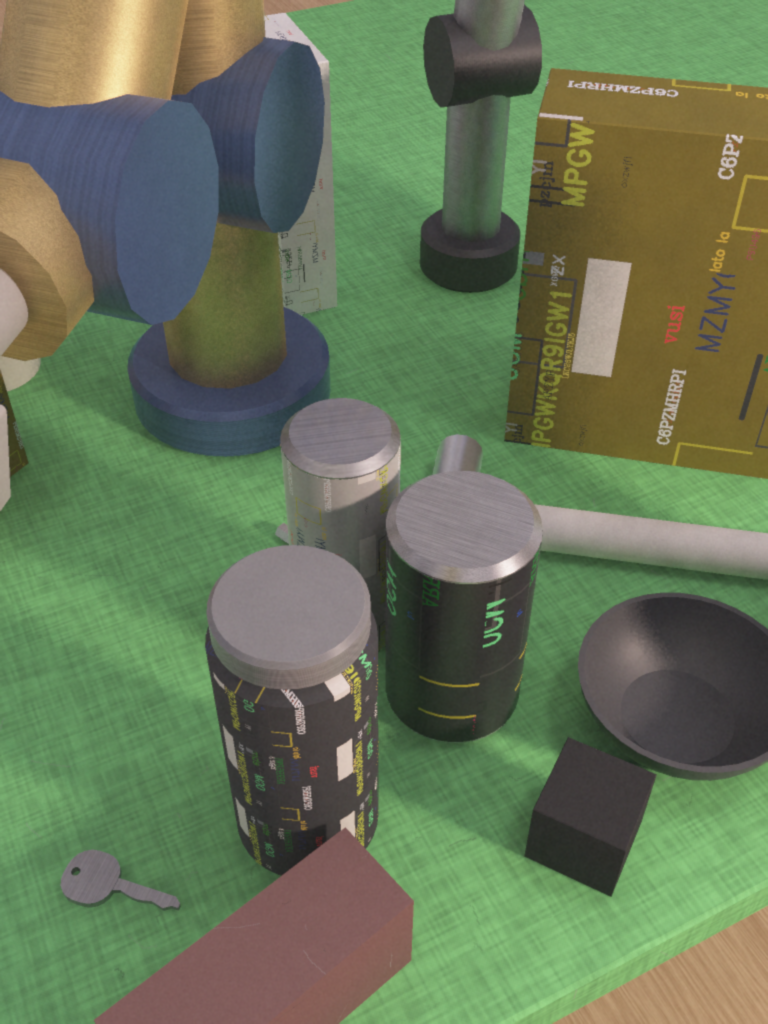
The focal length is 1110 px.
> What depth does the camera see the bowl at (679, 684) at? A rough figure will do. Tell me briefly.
Estimated at 55 cm.
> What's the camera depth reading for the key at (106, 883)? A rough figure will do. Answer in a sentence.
It's roughly 47 cm from the lens.
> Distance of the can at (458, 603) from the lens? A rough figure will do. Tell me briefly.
Maybe 45 cm.
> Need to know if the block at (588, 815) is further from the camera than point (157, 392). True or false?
false
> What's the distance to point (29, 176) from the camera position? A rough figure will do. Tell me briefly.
Looks like 44 cm.
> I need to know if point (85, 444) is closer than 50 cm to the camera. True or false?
false
